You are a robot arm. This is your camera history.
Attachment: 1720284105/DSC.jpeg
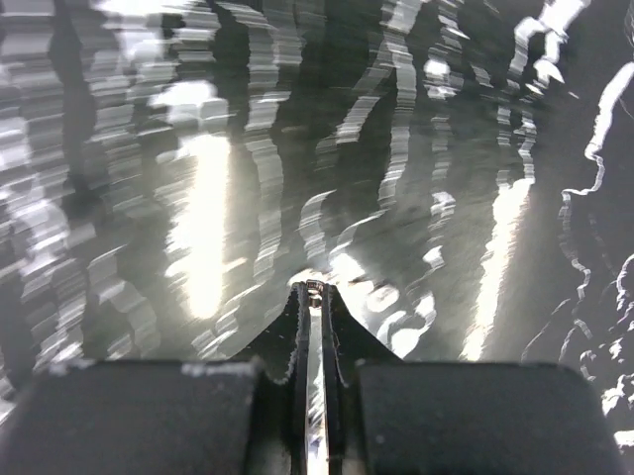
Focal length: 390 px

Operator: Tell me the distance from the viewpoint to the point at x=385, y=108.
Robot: 21 cm
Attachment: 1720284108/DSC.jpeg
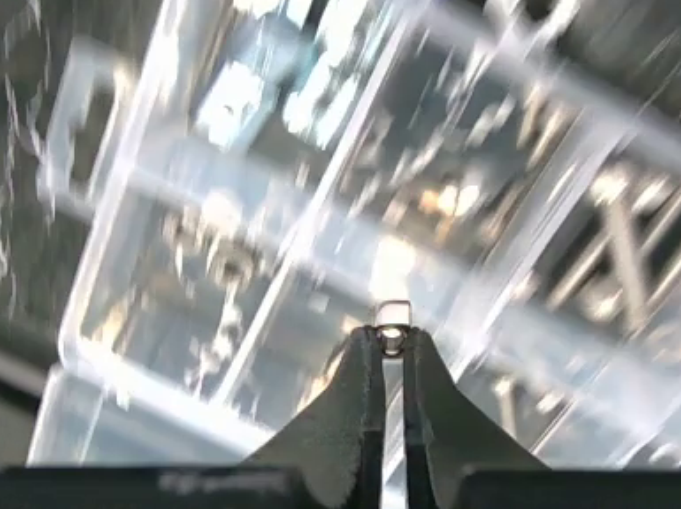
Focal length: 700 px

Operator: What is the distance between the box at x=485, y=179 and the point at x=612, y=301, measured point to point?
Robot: 5 cm
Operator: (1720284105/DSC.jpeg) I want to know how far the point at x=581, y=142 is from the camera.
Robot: 21 cm
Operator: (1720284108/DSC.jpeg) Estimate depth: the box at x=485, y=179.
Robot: 19 cm
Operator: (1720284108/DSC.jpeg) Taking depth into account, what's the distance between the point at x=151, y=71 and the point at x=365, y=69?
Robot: 5 cm
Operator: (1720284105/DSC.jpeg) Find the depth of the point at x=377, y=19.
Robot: 20 cm
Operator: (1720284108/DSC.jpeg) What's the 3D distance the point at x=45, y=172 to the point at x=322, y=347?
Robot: 10 cm
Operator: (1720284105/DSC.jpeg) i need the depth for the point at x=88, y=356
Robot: 28 cm
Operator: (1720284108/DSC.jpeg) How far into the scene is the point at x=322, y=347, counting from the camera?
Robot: 23 cm
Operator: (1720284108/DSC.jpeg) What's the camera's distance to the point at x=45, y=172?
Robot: 22 cm
